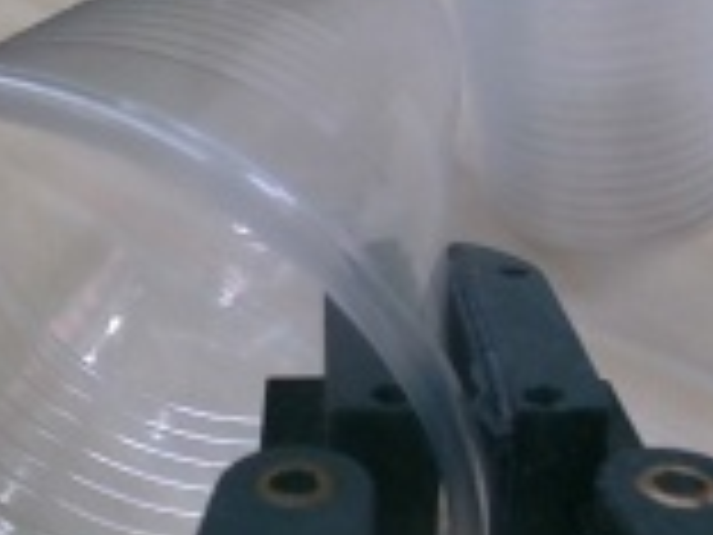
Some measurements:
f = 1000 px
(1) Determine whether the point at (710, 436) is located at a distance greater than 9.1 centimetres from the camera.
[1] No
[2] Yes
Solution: 2
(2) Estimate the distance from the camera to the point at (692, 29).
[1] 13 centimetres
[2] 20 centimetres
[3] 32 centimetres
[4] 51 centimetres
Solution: 2
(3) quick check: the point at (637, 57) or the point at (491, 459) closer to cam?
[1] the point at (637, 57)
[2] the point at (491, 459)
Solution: 2
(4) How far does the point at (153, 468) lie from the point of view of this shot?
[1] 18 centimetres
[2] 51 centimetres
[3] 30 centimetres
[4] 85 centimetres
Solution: 1
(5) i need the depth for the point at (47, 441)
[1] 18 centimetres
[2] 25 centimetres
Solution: 1
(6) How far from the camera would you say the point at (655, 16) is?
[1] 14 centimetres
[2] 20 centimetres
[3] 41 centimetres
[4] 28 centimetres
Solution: 2
